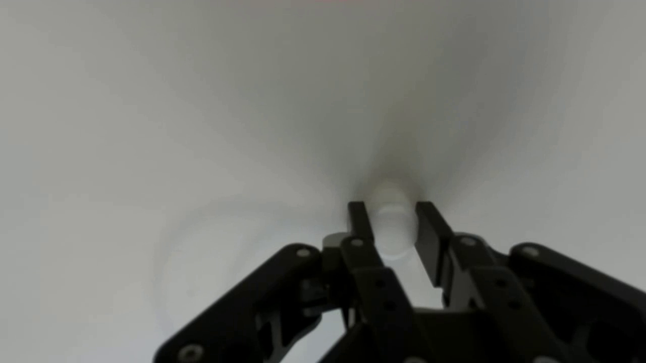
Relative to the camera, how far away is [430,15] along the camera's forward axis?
144 millimetres

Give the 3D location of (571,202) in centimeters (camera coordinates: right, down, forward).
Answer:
(10.9, 0.9, 16.5)

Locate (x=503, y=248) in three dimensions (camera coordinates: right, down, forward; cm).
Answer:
(8.3, 3.1, 17.4)

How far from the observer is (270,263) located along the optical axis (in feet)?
0.373

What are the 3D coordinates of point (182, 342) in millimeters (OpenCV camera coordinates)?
(-32, 36, 83)

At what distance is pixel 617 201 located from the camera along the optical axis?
16.4 cm

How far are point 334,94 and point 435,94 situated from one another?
0.042 meters

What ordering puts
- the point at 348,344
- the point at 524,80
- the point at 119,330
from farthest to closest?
the point at 119,330
the point at 524,80
the point at 348,344

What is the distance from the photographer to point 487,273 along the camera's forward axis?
0.334ft

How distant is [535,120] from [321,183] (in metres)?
0.094

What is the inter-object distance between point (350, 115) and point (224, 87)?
55 millimetres

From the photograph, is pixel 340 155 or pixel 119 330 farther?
pixel 119 330

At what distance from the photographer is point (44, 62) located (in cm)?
15.9

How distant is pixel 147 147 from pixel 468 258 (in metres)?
0.142

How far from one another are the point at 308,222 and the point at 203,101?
0.072 metres

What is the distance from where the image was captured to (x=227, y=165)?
169mm

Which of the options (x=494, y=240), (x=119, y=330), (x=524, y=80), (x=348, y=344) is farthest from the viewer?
(x=119, y=330)

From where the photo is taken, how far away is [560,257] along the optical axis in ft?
0.386

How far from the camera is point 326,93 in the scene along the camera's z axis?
0.512ft

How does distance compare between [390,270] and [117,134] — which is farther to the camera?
[117,134]

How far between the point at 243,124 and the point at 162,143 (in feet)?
0.127

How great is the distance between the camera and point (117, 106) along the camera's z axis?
16.3 cm

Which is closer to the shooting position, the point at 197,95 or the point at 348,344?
the point at 348,344
